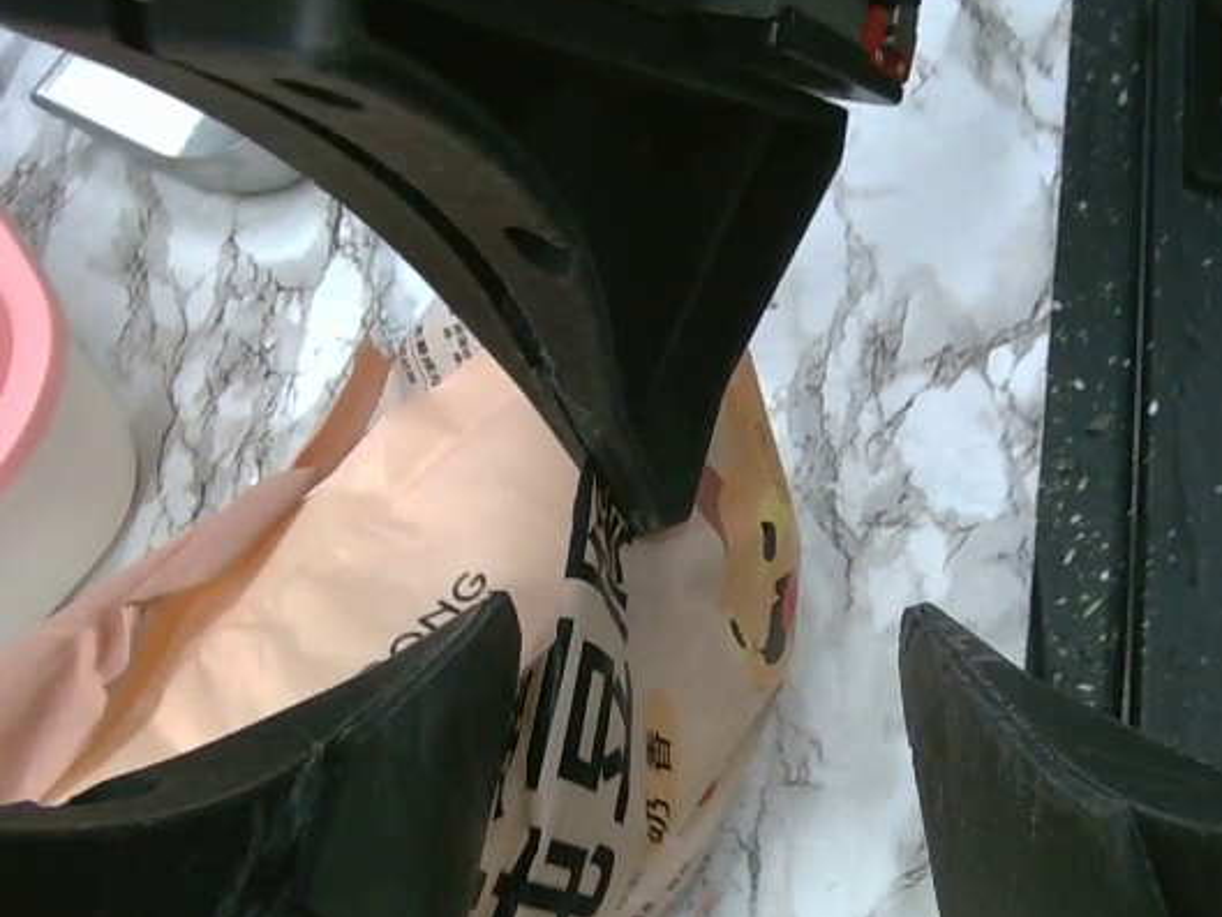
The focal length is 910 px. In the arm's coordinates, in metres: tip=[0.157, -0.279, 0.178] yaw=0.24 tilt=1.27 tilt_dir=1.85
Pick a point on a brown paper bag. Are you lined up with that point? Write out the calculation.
Brown paper bag: at (654, 636)
Where the gripper would land, going straight down: (750, 699)
Gap right in the image ≈ -0.014 m
Gap up in the image ≈ 0.005 m
Image right, in the arm's axes = (cos(yaw), sin(yaw)) = (cos(0.24), sin(0.24)) = (0.971, 0.238)
Image up, in the arm's axes = (-sin(yaw), cos(yaw)) = (-0.238, 0.971)
Move = gap right * image right + gap up * image up = -0.014 * (0.971, 0.238) + 0.005 * (-0.238, 0.971) = (-0.015, 0.002) m
Goal = tip + move = (0.157, -0.279) + (-0.015, 0.002) = (0.142, -0.277) m
Distance to move = sqrt((-0.015)^2 + 0.002^2) = 0.015 m
Lined up (within 0.02 m)? 0.015 < 0.02, so yes
